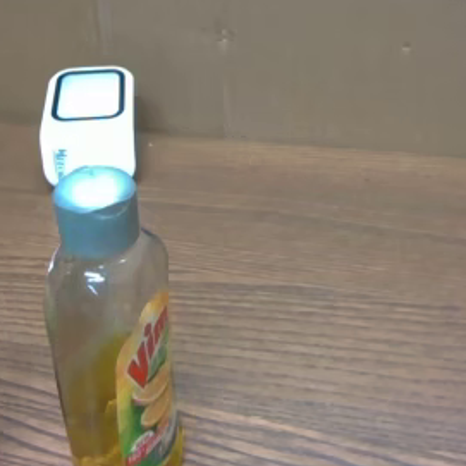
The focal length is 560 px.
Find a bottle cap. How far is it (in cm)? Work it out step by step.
Pixel: (95, 202)
Edges: (96, 167), (96, 257)
Apparent size = 257 - 167 = 90 px
Actual size: about 3.4 cm
Depth = focal length * actual size / apparent size = 560 * 3.4 / 90 = 21.2 cm
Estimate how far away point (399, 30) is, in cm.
55.6
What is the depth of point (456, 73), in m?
0.558
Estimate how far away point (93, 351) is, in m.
0.217
